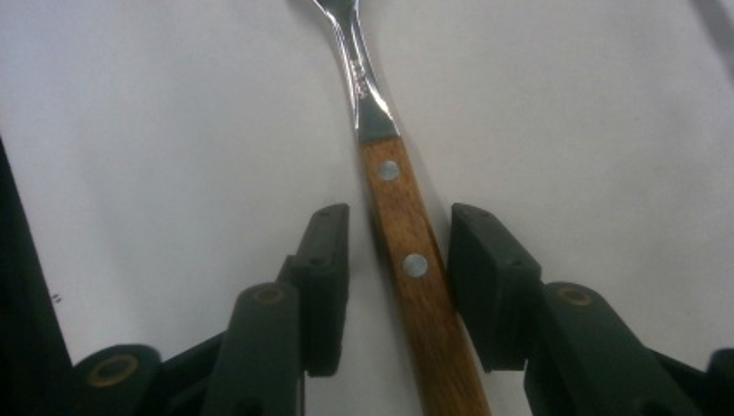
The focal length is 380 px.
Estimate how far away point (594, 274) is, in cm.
11.0
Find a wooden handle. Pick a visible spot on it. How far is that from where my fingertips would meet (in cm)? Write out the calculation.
Where the fingertips would meet: pixel (396, 230), depth ≈ 11.2 cm
Wooden handle: pixel (447, 378), depth ≈ 9.0 cm
Forward = object depth - fingertip depth = 9.0 - 11.2 = -2.2 cm
Right of the fingertips ≈ 1.1 cm
Down from the fingertips ≈ 3.4 cm
Straight-line distance = √(forward² + right² + down²) = √((-2.2)² + 1.1² + 3.4²) = 4.2 cm
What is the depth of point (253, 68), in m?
0.119
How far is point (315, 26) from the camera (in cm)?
11.9
